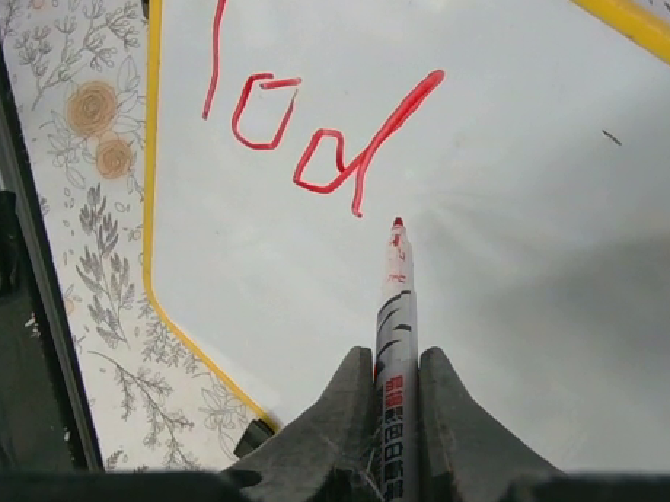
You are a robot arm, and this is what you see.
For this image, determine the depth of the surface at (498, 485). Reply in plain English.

The surface at (498, 485) appears at a camera distance of 69 mm.

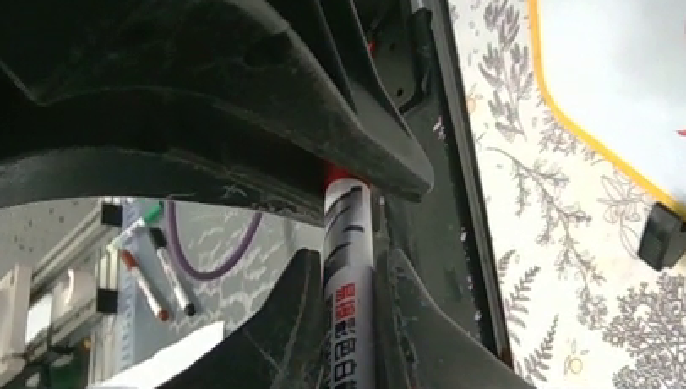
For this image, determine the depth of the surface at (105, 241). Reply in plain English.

The surface at (105, 241) appears at a camera distance of 882 mm.

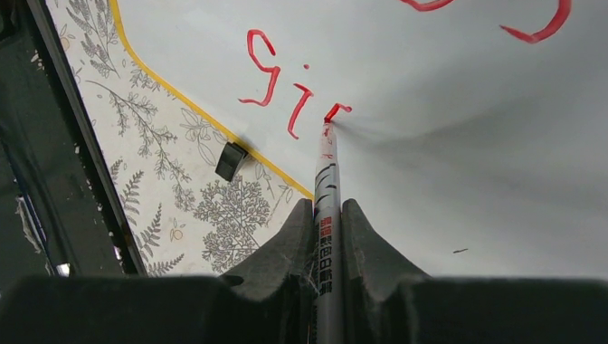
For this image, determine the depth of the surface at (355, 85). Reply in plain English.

The surface at (355, 85) appears at a camera distance of 166 mm.

